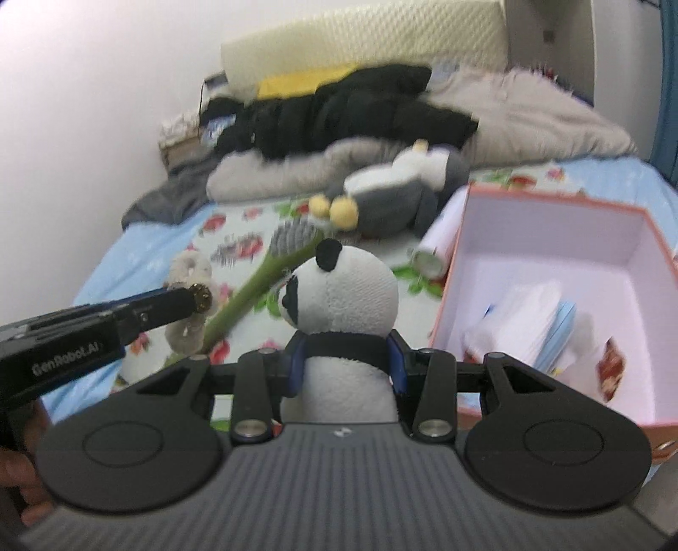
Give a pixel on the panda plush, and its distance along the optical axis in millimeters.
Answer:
(348, 292), 126 millimeters

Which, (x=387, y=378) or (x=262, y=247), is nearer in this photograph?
(x=387, y=378)

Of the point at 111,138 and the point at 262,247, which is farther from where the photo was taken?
the point at 111,138

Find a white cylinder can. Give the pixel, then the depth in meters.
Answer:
(436, 246), 0.453 meters

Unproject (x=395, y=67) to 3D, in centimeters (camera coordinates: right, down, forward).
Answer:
(16.6, -63.8, 88.4)

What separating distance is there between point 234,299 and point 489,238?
428 millimetres

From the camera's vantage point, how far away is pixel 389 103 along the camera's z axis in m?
0.664

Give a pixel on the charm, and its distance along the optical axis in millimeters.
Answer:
(190, 271), 198 millimeters

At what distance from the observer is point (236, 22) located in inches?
60.70

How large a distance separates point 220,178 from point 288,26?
4.553 feet

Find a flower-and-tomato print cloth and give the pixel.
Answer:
[237,237]

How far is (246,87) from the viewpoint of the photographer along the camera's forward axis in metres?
1.778

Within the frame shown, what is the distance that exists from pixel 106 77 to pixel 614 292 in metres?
2.215

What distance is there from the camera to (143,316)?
137mm

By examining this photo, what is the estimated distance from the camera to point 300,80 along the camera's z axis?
5.413 feet

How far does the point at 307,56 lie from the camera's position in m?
1.643

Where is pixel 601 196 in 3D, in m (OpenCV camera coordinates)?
(0.590, -0.149, 0.530)

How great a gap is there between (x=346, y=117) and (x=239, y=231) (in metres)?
0.375

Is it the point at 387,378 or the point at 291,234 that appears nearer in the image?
the point at 387,378

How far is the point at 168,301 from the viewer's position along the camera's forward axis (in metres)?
0.156

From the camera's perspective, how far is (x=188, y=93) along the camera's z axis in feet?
5.833
